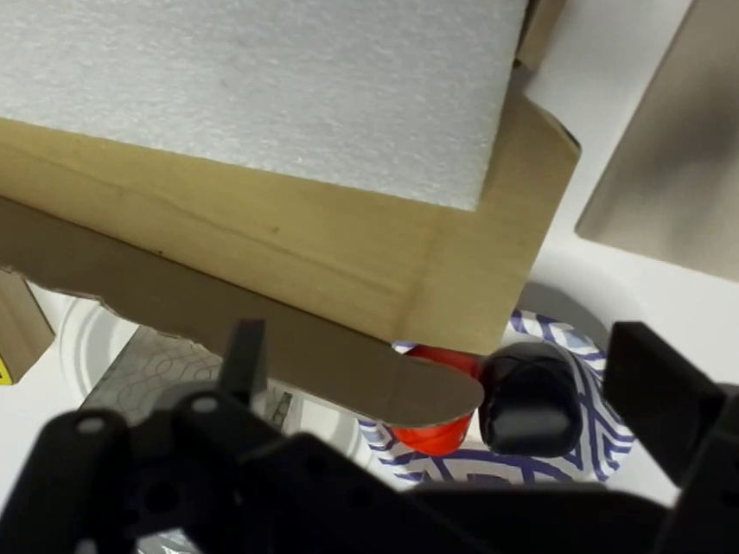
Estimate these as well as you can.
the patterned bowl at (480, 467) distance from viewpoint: 15 inches
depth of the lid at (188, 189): 10 inches
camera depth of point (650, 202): 12 inches
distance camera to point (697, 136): 12 inches
